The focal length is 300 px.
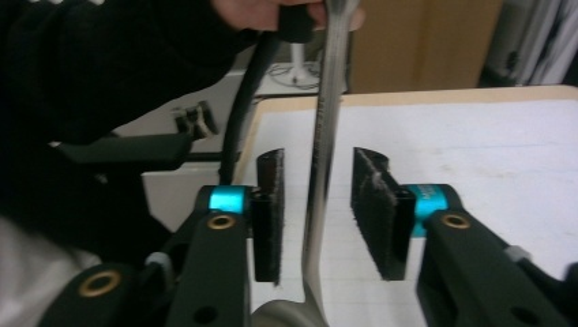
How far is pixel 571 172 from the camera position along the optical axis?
12.78 inches

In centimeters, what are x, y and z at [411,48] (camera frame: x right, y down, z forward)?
(68.9, -64.7, 166.2)

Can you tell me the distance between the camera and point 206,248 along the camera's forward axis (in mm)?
60

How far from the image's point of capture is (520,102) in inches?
18.54

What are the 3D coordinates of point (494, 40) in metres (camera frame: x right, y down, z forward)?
(1.378, -0.825, 1.971)

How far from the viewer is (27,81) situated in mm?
253

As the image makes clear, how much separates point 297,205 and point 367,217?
0.734 ft

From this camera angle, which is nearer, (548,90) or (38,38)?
(38,38)

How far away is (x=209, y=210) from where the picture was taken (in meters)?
0.08

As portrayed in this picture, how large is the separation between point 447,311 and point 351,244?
8.21 inches

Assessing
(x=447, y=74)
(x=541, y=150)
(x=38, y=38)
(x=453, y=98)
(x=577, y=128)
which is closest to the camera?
(x=38, y=38)

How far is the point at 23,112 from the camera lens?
0.27 metres

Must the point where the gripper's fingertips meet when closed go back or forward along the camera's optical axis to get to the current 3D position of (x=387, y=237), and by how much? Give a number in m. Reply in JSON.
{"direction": "back", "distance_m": 0.035}

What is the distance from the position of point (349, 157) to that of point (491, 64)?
7.242ft

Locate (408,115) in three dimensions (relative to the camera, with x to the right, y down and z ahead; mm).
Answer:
(187, -75, 463)

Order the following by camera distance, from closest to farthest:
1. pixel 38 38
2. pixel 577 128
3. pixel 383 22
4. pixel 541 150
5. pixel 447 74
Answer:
pixel 38 38 → pixel 541 150 → pixel 577 128 → pixel 383 22 → pixel 447 74

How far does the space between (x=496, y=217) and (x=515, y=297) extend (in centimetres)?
28.5

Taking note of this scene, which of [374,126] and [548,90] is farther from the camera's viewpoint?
[548,90]

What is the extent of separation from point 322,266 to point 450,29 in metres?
1.79

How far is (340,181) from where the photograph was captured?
0.34 meters

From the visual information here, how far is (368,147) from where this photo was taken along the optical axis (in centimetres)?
39.3

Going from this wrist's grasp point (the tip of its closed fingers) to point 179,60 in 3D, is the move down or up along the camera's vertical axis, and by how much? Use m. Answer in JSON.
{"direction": "up", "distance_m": 0.086}

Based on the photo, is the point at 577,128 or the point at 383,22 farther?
the point at 383,22

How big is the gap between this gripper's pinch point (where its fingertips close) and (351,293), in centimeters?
15.5

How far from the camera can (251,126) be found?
1.546ft

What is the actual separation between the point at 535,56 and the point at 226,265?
2.23 m

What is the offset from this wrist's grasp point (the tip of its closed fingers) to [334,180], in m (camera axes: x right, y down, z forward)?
(0.044, 0.014, 0.232)
